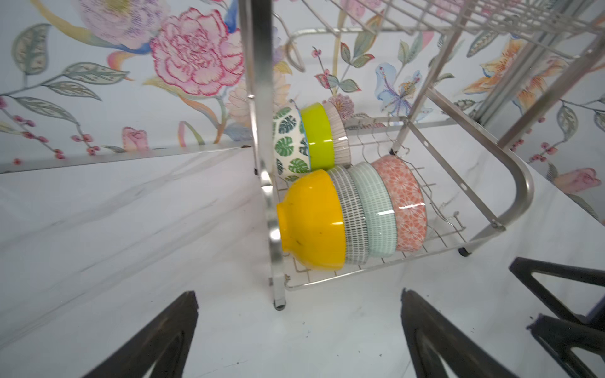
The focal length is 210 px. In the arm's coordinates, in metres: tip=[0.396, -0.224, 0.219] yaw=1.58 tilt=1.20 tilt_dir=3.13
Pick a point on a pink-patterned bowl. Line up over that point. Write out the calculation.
Pink-patterned bowl: at (398, 177)
Spot straight below the gripper: (285, 357)
Offset right in the image ≈ 0.113 m
Offset up in the image ≈ 0.134 m
Image right, in the arm's axes = (cos(yaw), sin(yaw)) = (cos(1.58), sin(1.58)) = (-0.009, 1.000)
Image up, in the arm's axes = (-sin(yaw), cos(yaw)) = (-1.000, -0.009)
Move = offset right × image right + offset up × image up = 0.113 × (-0.009, 1.000) + 0.134 × (-1.000, -0.009) = (-0.135, 0.112) m
New position = tip + move = (0.396, -0.224) + (-0.135, 0.112) = (0.261, -0.112) m
Distance to move = √((-0.135)² + 0.112²) = 0.175 m
Lined up before moving (within 0.02 m)? 0.175 ≥ 0.02, so no
